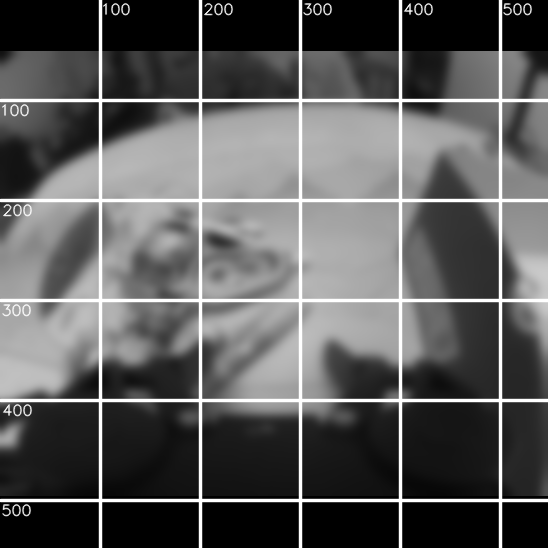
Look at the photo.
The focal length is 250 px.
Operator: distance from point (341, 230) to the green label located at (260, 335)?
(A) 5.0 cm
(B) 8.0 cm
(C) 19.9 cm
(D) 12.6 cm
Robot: (D)
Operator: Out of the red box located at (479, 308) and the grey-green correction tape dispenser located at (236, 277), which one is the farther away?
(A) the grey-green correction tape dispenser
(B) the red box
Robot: (A)
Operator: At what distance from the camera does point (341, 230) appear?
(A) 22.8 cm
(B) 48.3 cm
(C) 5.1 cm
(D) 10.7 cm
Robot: (A)
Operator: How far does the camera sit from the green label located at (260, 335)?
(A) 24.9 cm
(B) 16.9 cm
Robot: (B)
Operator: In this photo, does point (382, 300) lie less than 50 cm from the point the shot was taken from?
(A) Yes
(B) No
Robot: (A)
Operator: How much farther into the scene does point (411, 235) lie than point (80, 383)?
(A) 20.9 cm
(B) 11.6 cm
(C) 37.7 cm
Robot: (B)
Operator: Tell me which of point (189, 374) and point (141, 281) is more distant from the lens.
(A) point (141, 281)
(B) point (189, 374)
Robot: (A)
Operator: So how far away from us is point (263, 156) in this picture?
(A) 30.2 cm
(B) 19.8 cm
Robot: (A)
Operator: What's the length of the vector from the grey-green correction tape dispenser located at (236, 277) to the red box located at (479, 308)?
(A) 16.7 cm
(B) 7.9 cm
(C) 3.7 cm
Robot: (A)
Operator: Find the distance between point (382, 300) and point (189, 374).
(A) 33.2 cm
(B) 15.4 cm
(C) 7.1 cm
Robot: (B)
